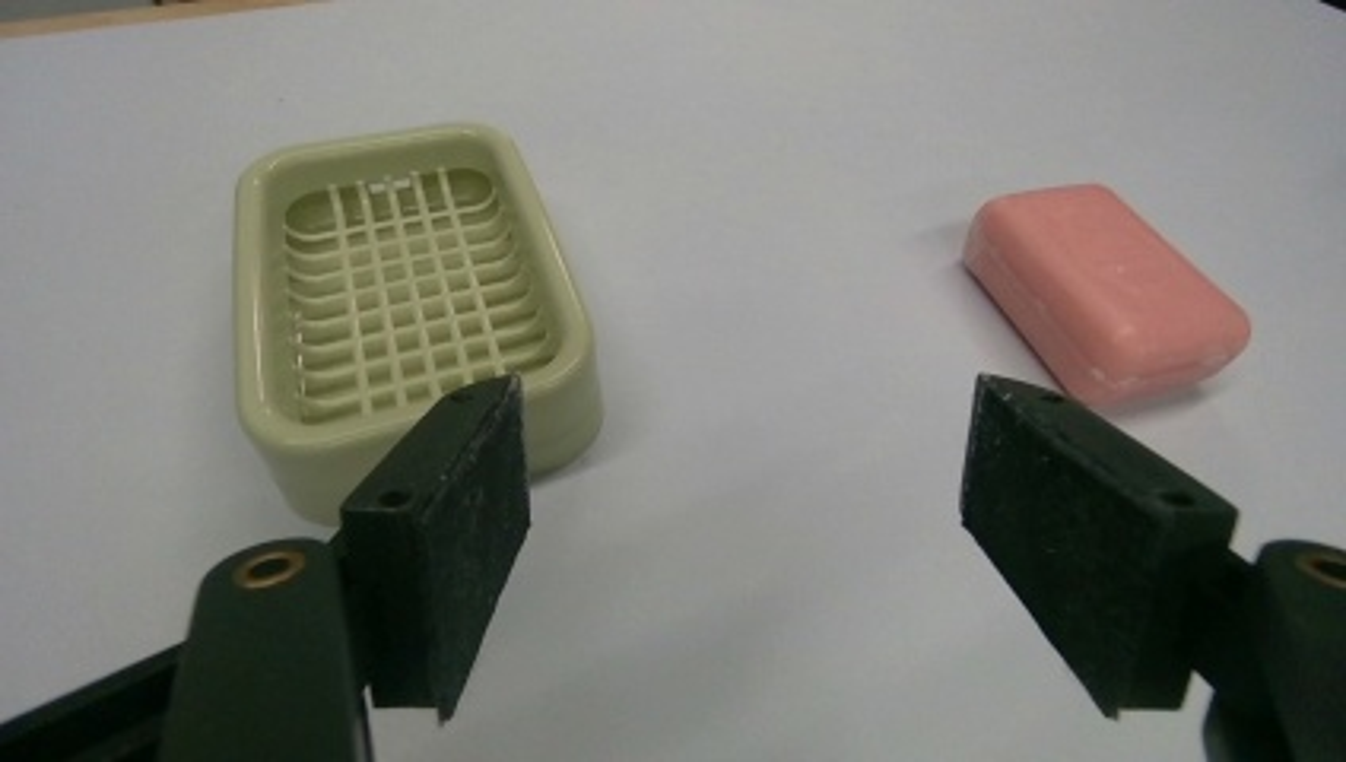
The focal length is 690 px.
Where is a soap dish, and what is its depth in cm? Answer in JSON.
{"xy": [407, 296], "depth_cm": 20.7}
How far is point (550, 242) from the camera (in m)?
0.198
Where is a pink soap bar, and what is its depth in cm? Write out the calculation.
Pixel: (1128, 325)
Edges: (1001, 198), (1185, 382)
Apparent span = √((1185 - 1001)² + (382 - 198)²) = 260 px
True span ≈ 7.9 cm
Depth = focal length · true span / apparent span = 690 · 7.9 / 260 = 21.0 cm
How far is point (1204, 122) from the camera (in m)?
0.328
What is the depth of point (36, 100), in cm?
28.0
